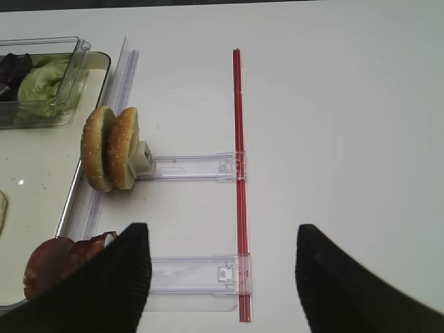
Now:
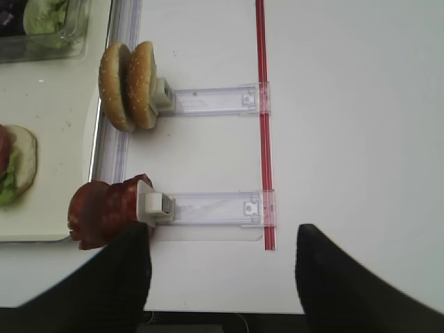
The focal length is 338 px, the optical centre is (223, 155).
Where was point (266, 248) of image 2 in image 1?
[241, 320]
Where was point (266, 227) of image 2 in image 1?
[240, 296]
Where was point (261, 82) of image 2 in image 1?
[237, 152]
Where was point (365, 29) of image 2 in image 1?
[331, 112]
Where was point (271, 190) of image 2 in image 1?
[247, 254]
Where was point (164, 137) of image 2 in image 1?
[140, 200]
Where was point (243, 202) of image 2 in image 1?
[218, 268]
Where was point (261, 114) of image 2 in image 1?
[238, 180]
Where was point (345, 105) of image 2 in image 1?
[317, 175]
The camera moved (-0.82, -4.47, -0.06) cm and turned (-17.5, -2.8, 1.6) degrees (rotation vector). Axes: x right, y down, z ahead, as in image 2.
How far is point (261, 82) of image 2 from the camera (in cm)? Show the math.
Match in image 1: (237, 152)
Lens distortion: small
Without the rotation = (237, 152) rotated by (17.5, 2.8, -1.6) degrees = (253, 44)
Parallax in y = 44 − 82 = -38 px
Pixels from centre = 44 − 155 = -111 px
Depth = (focal length × move down − pixels from centre × move ahead) ÷ parallax = (338 × (-4.47) − (-111) × (-0.06)) ÷ (-38) = (-1510.86 − 6.66) ÷ (-38) = -1517.52 ÷ (-38) = 39.9 cm
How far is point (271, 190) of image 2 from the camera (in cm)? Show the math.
Match in image 1: (247, 254)
Lens distortion: small
Without the rotation = (247, 254) rotated by (17.5, 2.8, -1.6) degrees = (264, 147)
Parallax in y = 147 − 190 = -43 px
Pixels from centre = 147 − 155 = -8 px
Depth = (focal length × move down − pixels from centre × move ahead) ÷ parallax = (338 × (-4.47) − (-8) × (-0.06)) ÷ (-43) = (-1510.86 − 0.48) ÷ (-43) = -1511.34 ÷ (-43) = 35.1 cm
